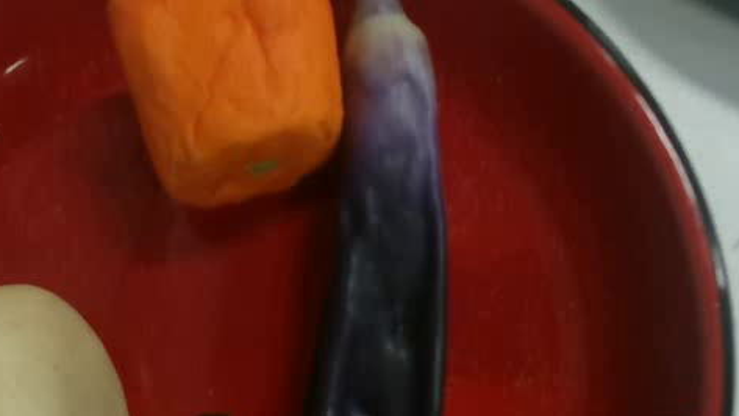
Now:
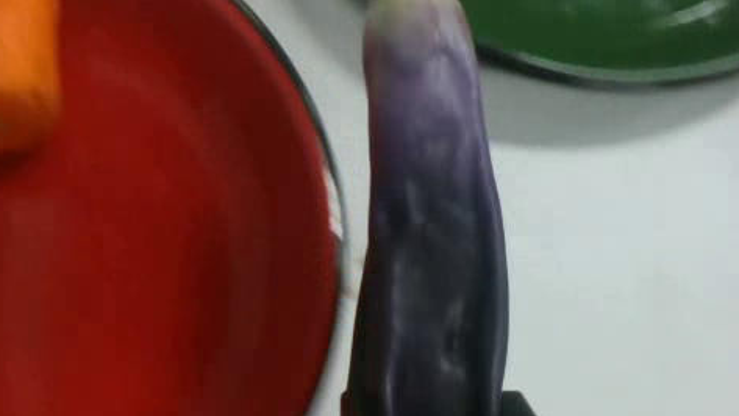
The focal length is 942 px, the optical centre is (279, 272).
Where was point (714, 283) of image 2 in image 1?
out of view
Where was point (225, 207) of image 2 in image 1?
[532, 242]
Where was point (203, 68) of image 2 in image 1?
[501, 76]
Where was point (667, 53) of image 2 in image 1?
out of view
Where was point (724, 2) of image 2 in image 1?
out of view
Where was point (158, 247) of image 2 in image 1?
[453, 295]
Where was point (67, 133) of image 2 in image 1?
[335, 165]
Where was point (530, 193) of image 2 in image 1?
out of view
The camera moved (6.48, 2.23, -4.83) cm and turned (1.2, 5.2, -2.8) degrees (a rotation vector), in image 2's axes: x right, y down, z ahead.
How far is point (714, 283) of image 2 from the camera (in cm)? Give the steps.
Match in image 1: out of view, so can't triangulate
Estimated depth ~ 32.2 cm
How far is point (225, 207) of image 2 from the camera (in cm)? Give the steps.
Match in image 1: (532, 242)
Lens distortion: small
Without the rotation = (532, 242) rotated by (-1.2, -5.2, 2.8) degrees = (443, 272)
Shift in x = 443 - 225 = 218 px
Pixels from centre = 443 - 279 = 164 px
Depth = (focal length * move right - pixels from centre * move ahead) / shift = (942 * 6.48 - 164 * (-4.83)) / 218 = (6104.16 - (-792.12)) / 218 = 6896.28 / 218 = 31.6 cm
